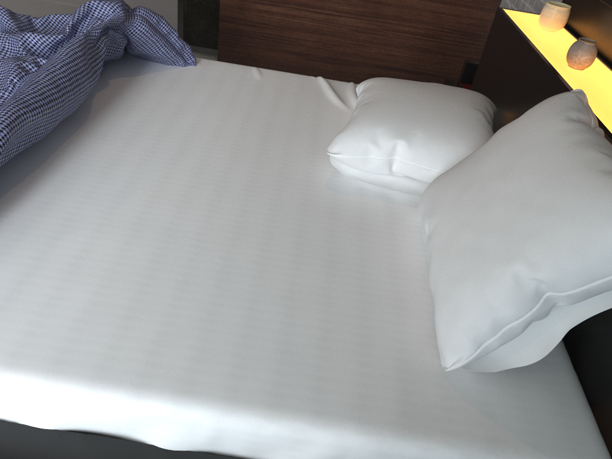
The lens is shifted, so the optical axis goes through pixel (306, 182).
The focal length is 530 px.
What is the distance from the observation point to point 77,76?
1.37 metres

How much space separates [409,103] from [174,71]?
88 centimetres

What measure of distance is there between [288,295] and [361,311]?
15cm

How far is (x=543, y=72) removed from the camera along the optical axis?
1.45 meters

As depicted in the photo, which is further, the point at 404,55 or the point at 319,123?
the point at 404,55

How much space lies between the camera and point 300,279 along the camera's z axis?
1087 mm

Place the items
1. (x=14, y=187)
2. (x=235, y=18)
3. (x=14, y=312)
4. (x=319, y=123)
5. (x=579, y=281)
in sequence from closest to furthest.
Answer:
(x=579, y=281) < (x=14, y=312) < (x=14, y=187) < (x=319, y=123) < (x=235, y=18)

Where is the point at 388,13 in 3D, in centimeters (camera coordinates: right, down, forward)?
(45, -93, 291)

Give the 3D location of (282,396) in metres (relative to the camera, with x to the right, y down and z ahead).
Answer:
(-0.04, 0.35, 0.86)

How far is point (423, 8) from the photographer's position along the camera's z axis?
9.44 ft

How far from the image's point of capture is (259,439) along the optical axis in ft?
2.74

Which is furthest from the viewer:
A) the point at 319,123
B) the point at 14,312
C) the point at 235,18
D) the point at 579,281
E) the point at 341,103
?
the point at 235,18

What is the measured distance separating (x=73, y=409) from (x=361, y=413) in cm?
46

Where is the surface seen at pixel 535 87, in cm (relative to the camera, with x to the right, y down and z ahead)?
(65, -27, 149)

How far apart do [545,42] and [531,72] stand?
0.52 ft

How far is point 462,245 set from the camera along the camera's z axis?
970 millimetres

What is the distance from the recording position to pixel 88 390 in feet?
2.70

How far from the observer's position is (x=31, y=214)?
114cm

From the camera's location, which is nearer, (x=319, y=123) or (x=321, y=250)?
(x=321, y=250)

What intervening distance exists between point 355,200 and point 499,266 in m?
0.52

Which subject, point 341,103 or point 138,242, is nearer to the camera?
point 138,242

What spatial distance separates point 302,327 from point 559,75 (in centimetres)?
94

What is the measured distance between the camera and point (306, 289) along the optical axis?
1.07 m
